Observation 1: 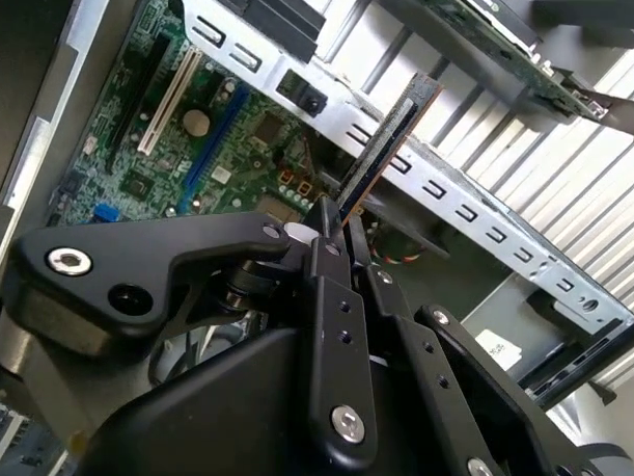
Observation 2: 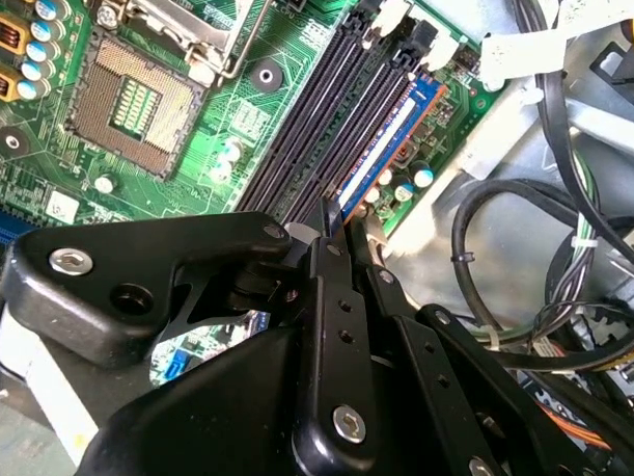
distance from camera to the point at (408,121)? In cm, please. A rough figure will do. ~15 centimetres
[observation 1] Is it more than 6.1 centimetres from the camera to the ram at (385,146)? yes
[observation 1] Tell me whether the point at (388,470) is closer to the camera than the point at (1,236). yes
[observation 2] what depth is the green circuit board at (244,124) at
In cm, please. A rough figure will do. ~16 centimetres
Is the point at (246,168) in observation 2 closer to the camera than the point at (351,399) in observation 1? no
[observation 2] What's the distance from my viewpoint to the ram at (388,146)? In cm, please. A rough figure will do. ~16 centimetres
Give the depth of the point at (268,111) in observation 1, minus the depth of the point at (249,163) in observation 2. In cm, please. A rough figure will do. 15 centimetres
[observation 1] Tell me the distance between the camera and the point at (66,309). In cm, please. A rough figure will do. ~6 centimetres
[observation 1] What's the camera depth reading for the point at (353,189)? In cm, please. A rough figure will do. ~14 centimetres
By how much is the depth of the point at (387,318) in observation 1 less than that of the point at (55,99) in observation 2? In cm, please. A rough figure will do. 5 centimetres
